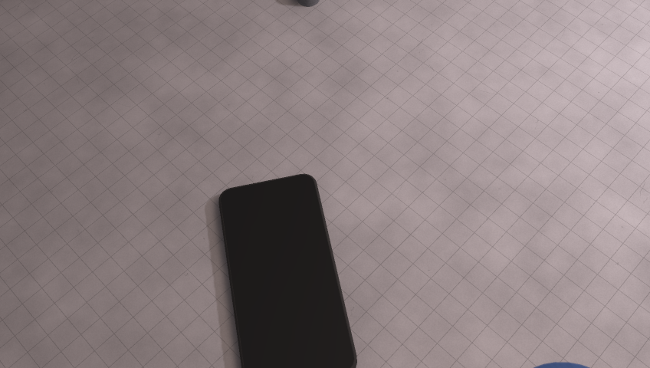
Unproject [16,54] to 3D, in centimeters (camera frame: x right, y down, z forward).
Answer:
(-28.2, -11.8, 59.4)

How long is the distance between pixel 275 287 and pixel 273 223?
51 millimetres

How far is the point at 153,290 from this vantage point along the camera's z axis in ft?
1.547

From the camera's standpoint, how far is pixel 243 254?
18.67 inches

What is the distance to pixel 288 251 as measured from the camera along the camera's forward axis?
0.474 metres

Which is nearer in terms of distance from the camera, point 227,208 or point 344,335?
point 344,335

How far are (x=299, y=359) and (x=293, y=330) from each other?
20mm

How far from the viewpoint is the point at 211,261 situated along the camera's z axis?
481 mm

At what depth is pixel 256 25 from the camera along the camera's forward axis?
23.61 inches

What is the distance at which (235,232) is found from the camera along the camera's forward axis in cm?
48.3

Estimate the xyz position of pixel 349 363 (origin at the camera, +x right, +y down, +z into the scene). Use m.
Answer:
(0.016, 0.119, 0.431)

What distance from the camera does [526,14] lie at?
59.2 cm

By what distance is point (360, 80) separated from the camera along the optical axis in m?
0.562

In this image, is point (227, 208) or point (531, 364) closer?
point (531, 364)

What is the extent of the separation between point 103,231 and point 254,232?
4.63 inches

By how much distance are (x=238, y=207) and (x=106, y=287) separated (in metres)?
0.111

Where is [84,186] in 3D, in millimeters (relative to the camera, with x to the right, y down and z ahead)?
(-192, 2, 519)

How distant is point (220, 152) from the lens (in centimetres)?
53.0

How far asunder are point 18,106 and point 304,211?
275 millimetres

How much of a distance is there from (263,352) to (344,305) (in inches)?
2.52

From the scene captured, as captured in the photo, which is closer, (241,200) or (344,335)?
(344,335)
